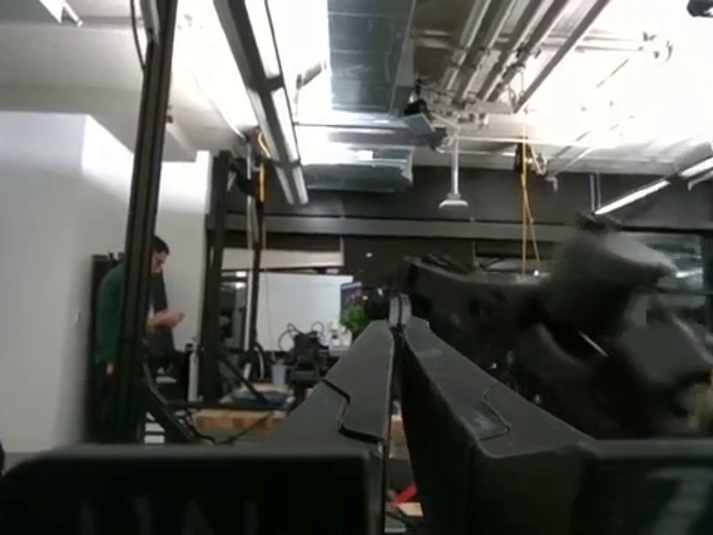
the surface at (684, 219) distance from viewpoint	5.43m.
the surface at (400, 189) distance from viewpoint	5.52m.
the surface at (86, 265) distance from viewpoint	4.44m.
the surface at (487, 52) distance from viewpoint	3.68m.
the surface at (77, 159) distance from viewpoint	4.38m.
the surface at (259, 89) distance from viewpoint	3.55m.
